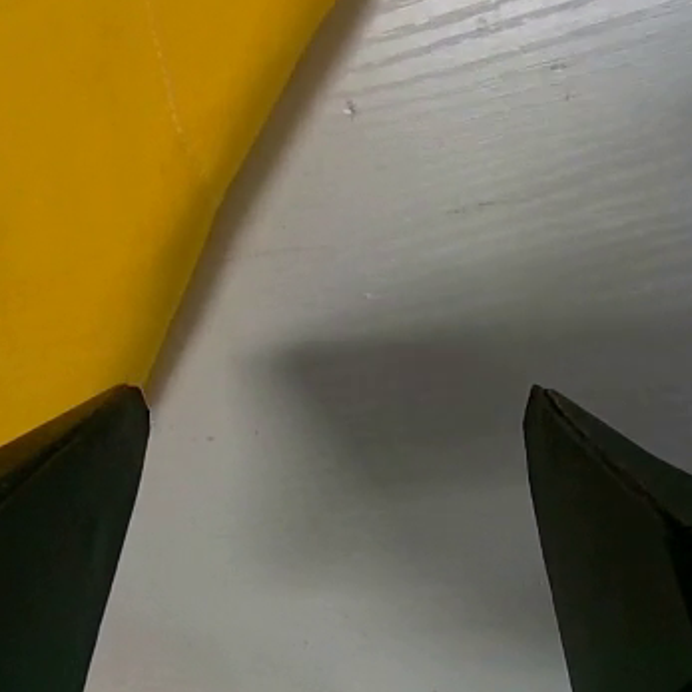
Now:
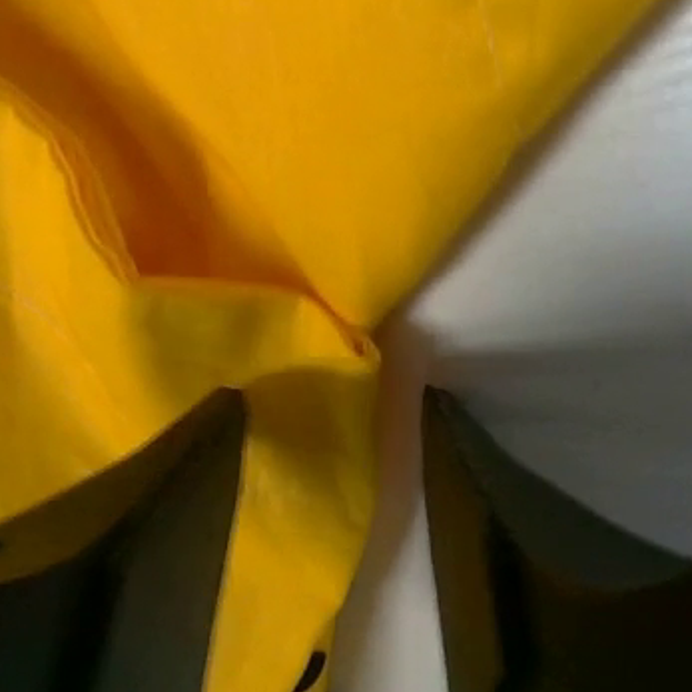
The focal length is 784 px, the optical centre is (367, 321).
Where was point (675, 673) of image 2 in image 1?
on the gripper
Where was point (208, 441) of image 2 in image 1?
on the gripper
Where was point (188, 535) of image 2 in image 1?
on the gripper
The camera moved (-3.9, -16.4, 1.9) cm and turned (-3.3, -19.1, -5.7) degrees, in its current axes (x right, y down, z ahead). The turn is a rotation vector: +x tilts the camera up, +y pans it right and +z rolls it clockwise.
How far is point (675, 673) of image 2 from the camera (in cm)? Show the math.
Same point in image 1: it moves with the camera, so can't triangulate
Depth by eye ~ 3.8 cm
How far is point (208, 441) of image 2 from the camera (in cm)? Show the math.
Same point in image 1: it moves with the camera, so can't triangulate
Depth by eye ~ 11.5 cm
